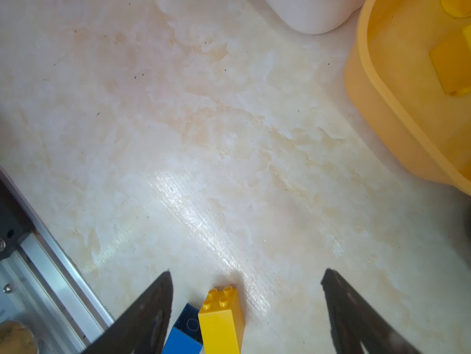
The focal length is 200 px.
[INFO] gripper-closest of the loose blue brick at (184, 337) and the loose yellow brick at (222, 319): The loose yellow brick.
